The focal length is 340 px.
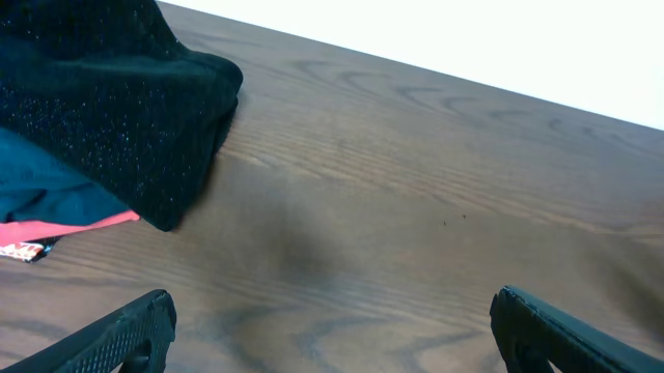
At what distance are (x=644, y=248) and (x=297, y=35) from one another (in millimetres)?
718

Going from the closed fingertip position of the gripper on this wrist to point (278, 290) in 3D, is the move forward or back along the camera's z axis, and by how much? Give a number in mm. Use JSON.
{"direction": "forward", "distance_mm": 275}

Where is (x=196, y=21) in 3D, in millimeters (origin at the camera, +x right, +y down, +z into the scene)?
(-259, -311, 625)

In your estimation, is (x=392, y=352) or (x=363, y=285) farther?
(x=363, y=285)

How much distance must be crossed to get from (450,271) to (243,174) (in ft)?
0.985

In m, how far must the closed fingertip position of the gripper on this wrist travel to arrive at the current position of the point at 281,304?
0.289

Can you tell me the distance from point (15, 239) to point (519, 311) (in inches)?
16.44

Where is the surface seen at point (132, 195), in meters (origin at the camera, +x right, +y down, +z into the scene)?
(-0.190, 0.008, 0.314)

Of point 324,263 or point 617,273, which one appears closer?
point 324,263

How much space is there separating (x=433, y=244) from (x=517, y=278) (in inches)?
4.84

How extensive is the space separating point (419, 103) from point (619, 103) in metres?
0.488

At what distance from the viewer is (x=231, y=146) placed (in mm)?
472

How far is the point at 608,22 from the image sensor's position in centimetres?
61.6

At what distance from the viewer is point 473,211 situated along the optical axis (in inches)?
19.86

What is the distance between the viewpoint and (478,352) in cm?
38.1

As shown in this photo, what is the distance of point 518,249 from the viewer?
19.00 inches

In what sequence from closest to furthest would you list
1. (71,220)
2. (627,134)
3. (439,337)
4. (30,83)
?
(30,83), (71,220), (439,337), (627,134)

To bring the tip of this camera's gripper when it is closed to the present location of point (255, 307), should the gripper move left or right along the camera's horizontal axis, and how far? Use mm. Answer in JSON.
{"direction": "left", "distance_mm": 83}

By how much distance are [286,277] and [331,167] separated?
178mm

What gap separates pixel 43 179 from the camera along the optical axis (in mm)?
286

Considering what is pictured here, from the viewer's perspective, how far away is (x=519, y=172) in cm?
58.3

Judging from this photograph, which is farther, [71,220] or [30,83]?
[71,220]

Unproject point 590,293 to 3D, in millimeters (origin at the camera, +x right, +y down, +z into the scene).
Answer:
(357, 149, 465)

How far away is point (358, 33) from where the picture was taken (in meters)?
0.664

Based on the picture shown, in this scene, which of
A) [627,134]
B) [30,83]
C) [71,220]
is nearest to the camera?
[30,83]

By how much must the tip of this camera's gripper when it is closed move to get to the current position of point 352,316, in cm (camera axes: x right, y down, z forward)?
(2.0, 11.0, 27.7)

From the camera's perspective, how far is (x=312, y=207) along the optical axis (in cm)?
44.5
